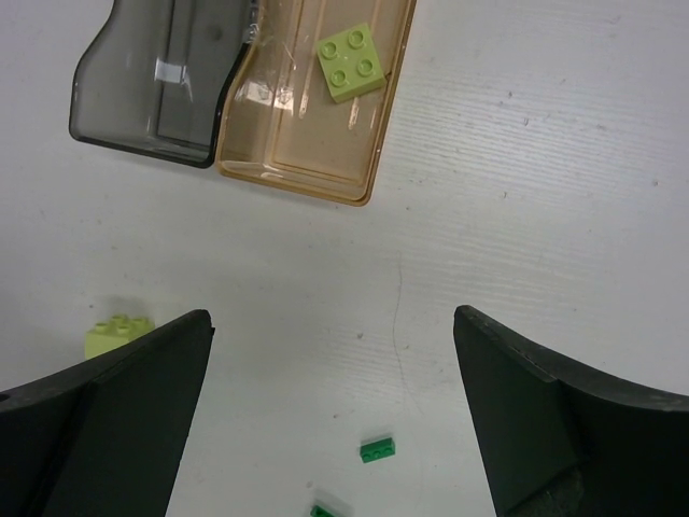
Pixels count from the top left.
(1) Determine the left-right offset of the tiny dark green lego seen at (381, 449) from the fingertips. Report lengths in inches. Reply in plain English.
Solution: The lateral shift required before the jaws line up with the tiny dark green lego seen at (381, 449) is 1.2 in to the right.
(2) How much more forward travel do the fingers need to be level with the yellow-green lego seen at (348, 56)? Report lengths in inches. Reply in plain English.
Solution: In the pointing direction, the distance still to close between the jaws and the yellow-green lego seen at (348, 56) is 6.2 in.
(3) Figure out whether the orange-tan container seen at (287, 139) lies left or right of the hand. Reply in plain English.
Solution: From the hand's current position, the orange-tan container is to the left.
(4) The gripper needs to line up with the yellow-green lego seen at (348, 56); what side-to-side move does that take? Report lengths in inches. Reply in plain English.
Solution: In the left-right direction, the yellow-green lego seen at (348, 56) is displaced from the claw by 0.3 in to the right.
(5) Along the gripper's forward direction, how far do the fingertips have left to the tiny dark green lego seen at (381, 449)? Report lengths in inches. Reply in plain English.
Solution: In the pointing direction, the distance still to close between the jaws and the tiny dark green lego seen at (381, 449) is 0.3 in.
